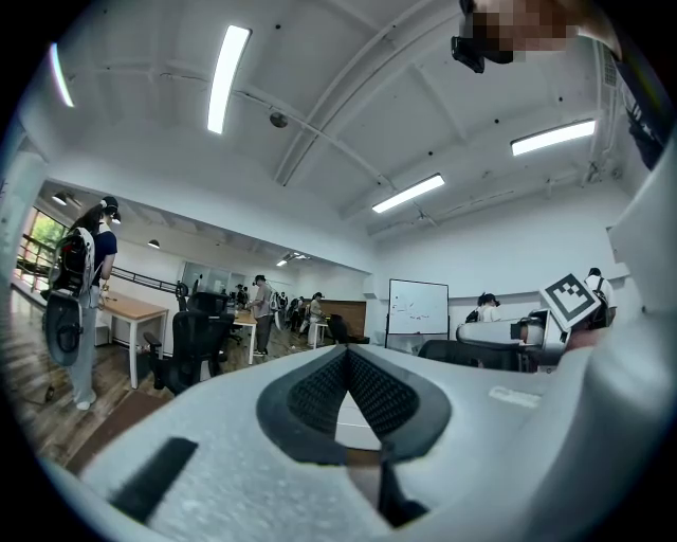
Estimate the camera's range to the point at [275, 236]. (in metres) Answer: about 2.66 metres
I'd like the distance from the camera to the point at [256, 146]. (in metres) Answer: about 2.09 metres
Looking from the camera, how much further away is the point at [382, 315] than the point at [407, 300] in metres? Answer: about 1.16 metres
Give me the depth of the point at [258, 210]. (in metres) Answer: about 2.52 metres
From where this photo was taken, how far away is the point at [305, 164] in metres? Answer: about 2.31 metres
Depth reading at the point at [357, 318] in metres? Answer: about 4.33 metres
